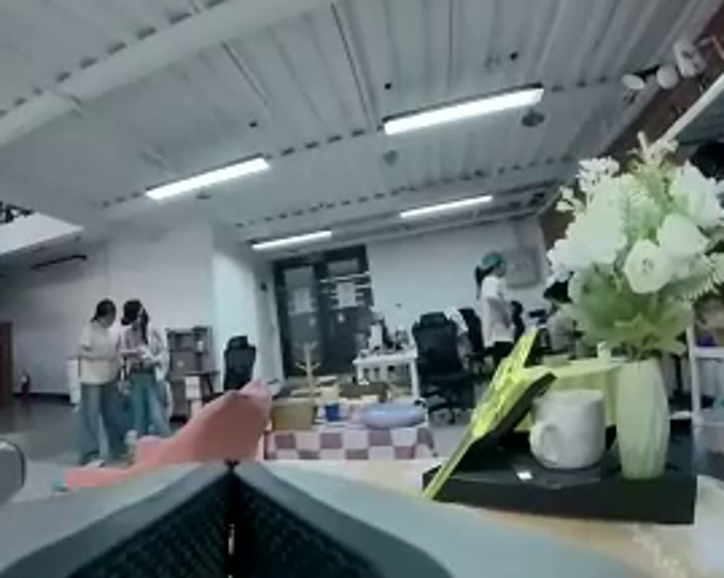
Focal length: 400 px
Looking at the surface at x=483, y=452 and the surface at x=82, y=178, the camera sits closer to the surface at x=483, y=452.
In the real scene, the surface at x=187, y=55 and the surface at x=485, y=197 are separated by 4.00 m, point to point.
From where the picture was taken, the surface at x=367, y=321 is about 5.08 m away.
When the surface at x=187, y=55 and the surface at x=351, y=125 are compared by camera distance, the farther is the surface at x=351, y=125.
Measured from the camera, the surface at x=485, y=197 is 5.09 m away.
